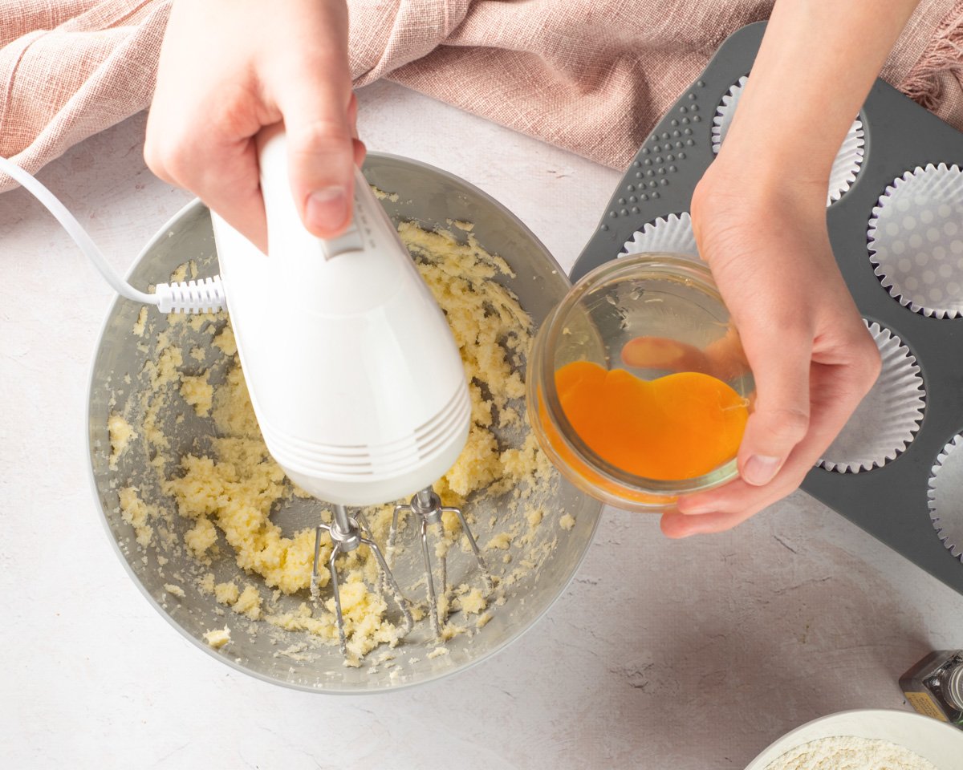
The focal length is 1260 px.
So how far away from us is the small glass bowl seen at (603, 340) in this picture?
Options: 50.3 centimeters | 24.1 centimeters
50.3 centimeters
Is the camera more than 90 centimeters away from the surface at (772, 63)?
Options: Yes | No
No
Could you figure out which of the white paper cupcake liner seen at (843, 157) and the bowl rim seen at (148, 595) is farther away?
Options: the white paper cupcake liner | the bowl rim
the white paper cupcake liner
